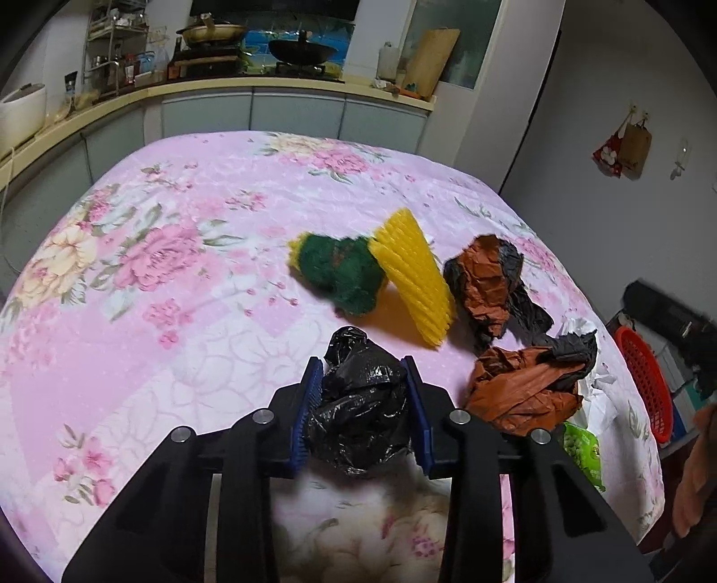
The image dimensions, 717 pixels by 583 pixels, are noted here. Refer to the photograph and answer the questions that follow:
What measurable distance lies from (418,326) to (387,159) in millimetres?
340

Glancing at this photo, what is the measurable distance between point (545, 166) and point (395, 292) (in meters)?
2.397

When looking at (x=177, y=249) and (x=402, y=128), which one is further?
(x=402, y=128)

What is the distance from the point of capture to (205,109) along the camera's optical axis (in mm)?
722

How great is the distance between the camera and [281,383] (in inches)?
5.13

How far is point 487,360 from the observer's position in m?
0.131

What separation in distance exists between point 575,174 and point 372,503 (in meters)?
2.371

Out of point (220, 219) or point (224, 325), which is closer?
point (224, 325)

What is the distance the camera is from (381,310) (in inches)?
7.11

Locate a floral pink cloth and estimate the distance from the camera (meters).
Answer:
(188, 251), 0.178 meters

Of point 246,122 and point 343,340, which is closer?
point 343,340

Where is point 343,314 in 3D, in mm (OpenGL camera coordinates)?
(-9, -10, -172)

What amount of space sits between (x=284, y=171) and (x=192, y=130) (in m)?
0.862

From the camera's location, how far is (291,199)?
257 mm

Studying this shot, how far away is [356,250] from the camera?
162 millimetres

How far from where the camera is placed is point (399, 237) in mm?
143

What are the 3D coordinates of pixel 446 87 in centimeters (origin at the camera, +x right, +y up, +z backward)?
(36.5, 86.9, -85.6)

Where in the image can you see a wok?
[303,50]

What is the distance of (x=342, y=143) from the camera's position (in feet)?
1.322
